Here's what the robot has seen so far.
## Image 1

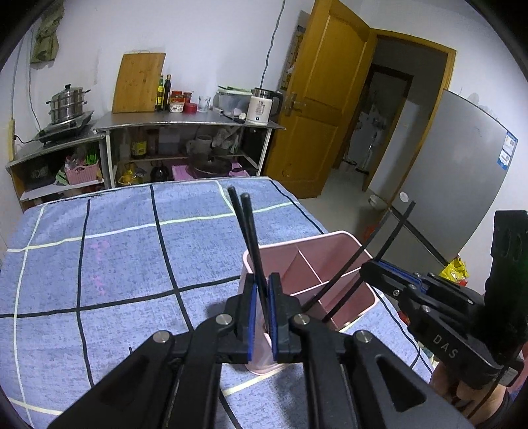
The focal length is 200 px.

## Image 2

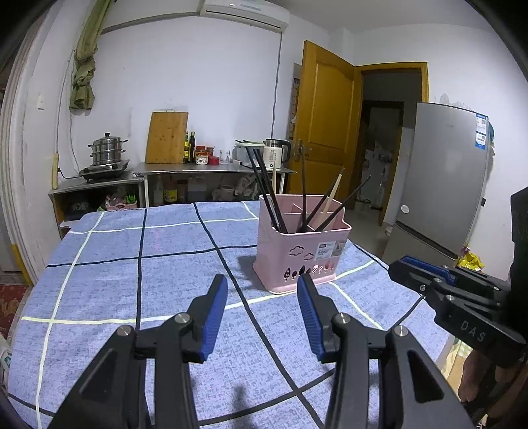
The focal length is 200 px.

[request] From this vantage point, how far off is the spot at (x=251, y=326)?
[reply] 250mm
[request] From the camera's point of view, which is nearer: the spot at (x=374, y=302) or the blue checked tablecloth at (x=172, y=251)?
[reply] the spot at (x=374, y=302)
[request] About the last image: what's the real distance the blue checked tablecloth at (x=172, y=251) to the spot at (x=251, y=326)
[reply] 233mm
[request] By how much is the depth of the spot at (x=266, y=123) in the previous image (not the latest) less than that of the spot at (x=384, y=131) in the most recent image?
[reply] 1557mm
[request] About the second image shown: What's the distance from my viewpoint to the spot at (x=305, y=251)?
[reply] 305mm
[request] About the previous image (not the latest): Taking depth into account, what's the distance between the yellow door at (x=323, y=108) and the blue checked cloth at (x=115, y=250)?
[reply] 1651mm
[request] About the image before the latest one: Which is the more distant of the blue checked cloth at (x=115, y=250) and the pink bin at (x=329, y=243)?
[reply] the blue checked cloth
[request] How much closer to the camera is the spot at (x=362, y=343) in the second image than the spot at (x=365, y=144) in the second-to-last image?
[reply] 3199mm
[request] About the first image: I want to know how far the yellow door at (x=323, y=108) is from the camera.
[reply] 1376mm
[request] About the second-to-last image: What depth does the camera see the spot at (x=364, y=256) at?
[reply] 220mm
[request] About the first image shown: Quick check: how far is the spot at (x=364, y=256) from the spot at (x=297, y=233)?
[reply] 216mm
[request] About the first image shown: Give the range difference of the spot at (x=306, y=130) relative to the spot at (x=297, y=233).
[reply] 1021mm
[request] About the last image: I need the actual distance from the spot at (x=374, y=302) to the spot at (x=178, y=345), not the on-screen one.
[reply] 349mm
